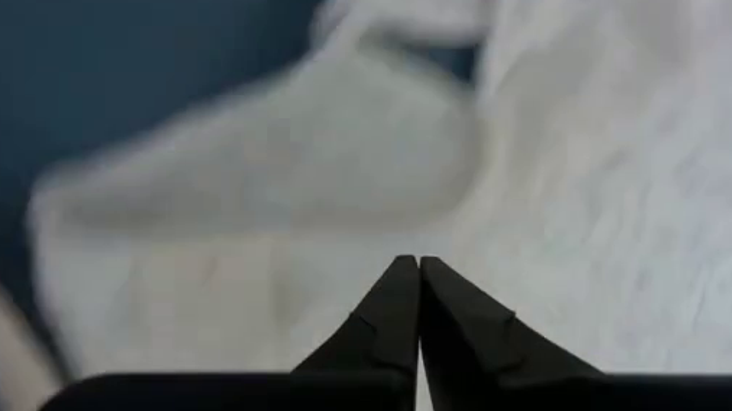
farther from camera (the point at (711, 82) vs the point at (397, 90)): The point at (711, 82).
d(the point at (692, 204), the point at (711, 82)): 60 mm.
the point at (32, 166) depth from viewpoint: 126 mm.
